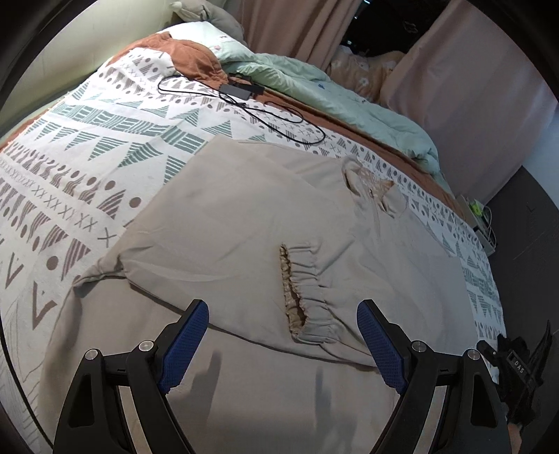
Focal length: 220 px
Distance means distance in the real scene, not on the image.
- Pixel (292, 253) from pixel (257, 191), distance? A rough figure will do. Reply in plain English.
- The distance is about 10cm.
- Give me the range from the camera to pixel (419, 100). A rough figure will do. Reply in plain English.
- Looks like 88cm.
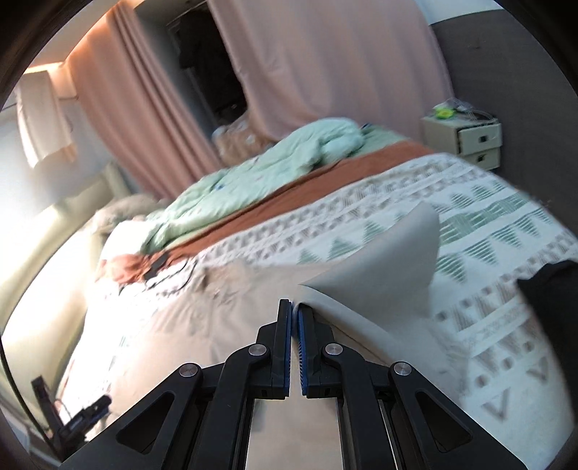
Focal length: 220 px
- Pixel (203, 181) from pixel (168, 228), distance? A rough figure will do. Reply in plain English.
- The distance is about 38cm.
- Give me the range from the camera to pixel (175, 317). A rough figure will do. Reply in plain English.
- Looks like 50cm.
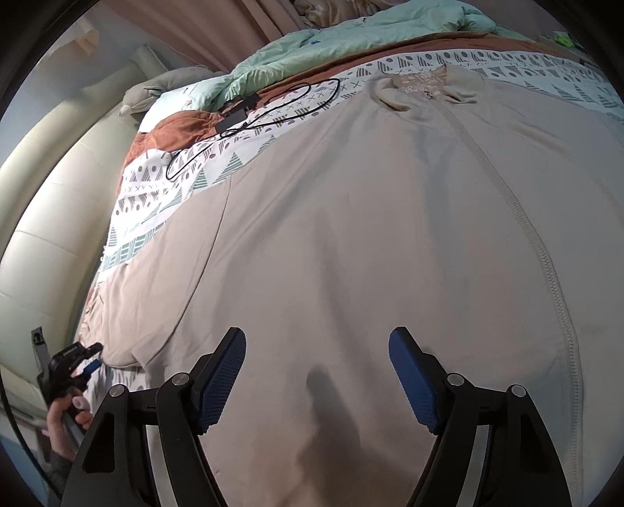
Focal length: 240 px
- Pixel (334, 113) from pixel (219, 153), distance? A rough figure will do. Reply in plain English.
- The distance is about 25cm.
- Give me the range from the camera to pixel (452, 130). A rough figure will do. Reply in plain English.
- Looks like 19cm.
